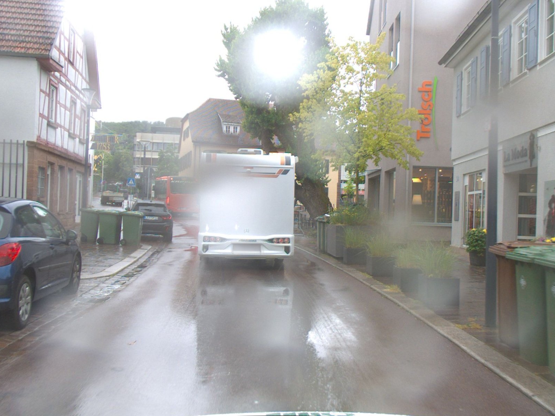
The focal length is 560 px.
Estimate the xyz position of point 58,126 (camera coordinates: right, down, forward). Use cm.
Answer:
(-825, -293, 2116)

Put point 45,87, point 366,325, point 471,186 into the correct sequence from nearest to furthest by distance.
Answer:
1. point 366,325
2. point 471,186
3. point 45,87

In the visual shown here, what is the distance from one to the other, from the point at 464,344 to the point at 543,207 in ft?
21.3

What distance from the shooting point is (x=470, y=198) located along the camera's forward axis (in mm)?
17045

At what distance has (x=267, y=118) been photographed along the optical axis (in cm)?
2363

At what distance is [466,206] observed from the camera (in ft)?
57.6

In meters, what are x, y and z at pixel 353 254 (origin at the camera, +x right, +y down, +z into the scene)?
(1.94, 1.14, 14.25)

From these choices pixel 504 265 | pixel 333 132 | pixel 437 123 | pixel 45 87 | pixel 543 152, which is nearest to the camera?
pixel 504 265

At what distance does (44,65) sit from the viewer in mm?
19289

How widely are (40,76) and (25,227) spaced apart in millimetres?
14195

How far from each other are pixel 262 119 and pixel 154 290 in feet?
49.6

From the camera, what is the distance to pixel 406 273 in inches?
384

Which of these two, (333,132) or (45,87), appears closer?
(333,132)

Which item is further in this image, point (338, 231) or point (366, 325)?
point (338, 231)

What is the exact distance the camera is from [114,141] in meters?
27.3

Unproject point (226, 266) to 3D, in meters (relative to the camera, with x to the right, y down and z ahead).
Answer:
(-1.14, 1.26, 12.62)

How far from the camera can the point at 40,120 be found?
1906cm

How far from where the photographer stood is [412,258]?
31.4 feet

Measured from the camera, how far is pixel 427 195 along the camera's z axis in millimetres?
28721

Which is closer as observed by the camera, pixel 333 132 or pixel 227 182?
pixel 227 182

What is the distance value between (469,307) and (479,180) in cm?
1043

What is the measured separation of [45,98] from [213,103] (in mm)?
47122

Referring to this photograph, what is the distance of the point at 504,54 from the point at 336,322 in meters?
3.87
